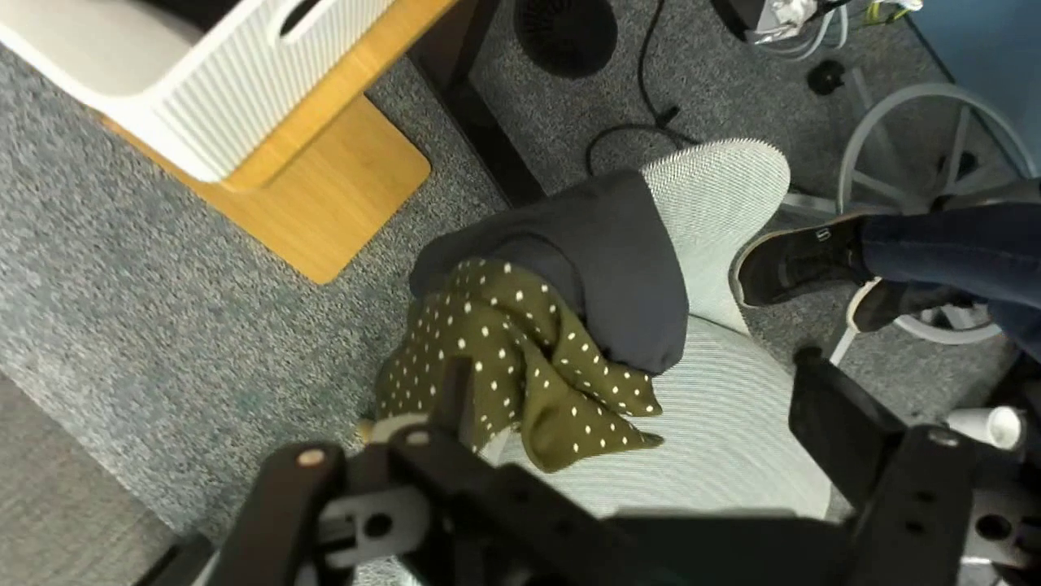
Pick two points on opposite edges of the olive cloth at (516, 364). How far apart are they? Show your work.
Physical span ≈ 16.7 cm
Edges: (408, 327), (658, 413)
Span in the image = √((658 − 408)² + (413 − 327)²) = 264 px
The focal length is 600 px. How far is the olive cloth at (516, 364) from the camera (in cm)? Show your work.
Depth = focal length × physical span / span in the image = 600 × 16.7 / 264 = 38.0 cm
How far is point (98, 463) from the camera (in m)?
0.97
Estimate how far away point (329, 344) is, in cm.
106.7
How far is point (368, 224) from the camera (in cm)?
108.1
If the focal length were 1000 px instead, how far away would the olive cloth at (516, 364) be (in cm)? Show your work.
Depth = focal length × physical span / span in the image = 1000 × 16.7 / 264 = 63.3 cm
